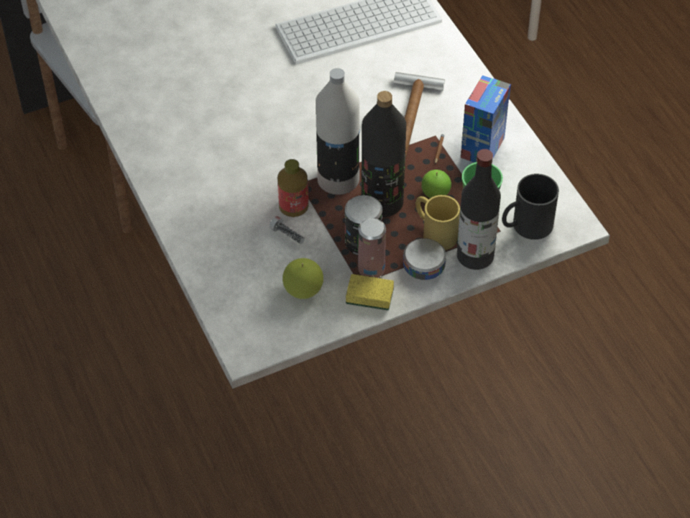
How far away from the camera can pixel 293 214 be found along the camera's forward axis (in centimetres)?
325.3

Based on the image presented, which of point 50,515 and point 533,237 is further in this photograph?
point 50,515

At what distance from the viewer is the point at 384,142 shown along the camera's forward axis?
307.8cm

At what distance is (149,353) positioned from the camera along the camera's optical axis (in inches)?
163.64

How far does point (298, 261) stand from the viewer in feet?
10.162

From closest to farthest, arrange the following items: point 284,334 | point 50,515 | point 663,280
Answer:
point 284,334
point 50,515
point 663,280

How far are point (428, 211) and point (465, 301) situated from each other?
3.607ft

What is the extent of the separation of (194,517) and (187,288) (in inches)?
35.86

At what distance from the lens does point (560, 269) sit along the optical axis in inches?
170.17

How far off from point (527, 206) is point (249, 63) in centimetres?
76.8

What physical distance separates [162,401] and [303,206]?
3.341 feet

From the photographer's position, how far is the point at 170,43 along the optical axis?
357.7 cm

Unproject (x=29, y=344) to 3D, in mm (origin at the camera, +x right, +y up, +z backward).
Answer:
(-833, -227, -4175)

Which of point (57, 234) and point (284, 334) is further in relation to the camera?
point (57, 234)

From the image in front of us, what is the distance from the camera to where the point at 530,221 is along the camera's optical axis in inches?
125.12

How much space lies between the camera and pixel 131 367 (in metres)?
4.130

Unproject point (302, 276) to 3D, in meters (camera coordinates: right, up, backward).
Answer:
(-0.082, -0.034, -3.077)
